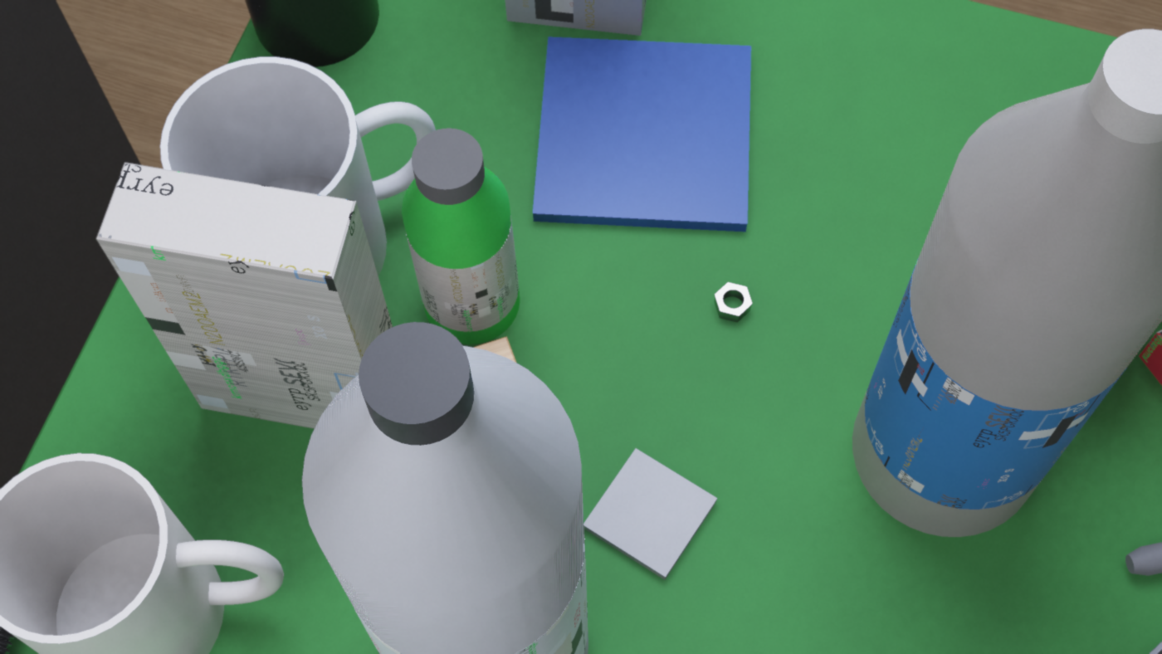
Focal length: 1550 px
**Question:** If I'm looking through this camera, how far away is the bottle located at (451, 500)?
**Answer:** Around 44.5 cm.

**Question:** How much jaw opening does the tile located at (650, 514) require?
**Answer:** The tile located at (650, 514): about 4.5 cm.

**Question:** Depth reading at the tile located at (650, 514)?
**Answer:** About 72.0 cm.

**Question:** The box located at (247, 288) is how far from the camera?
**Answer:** Looks like 61.0 cm.

